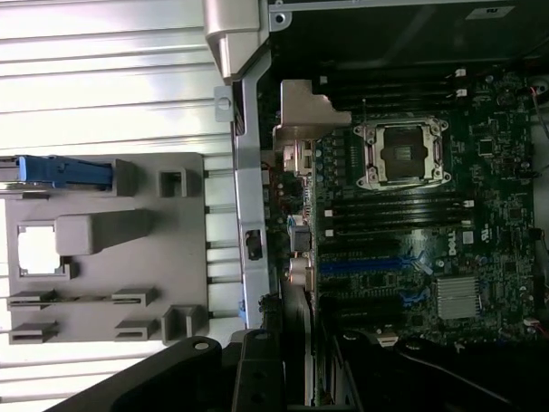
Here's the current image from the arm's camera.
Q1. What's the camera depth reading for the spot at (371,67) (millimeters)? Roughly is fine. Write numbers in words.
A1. Three hundred seventy-one millimetres.

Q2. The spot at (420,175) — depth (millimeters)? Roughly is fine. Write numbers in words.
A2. Three hundred seventy-six millimetres.

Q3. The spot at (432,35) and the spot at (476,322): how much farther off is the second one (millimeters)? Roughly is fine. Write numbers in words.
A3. Eighty-seven millimetres.

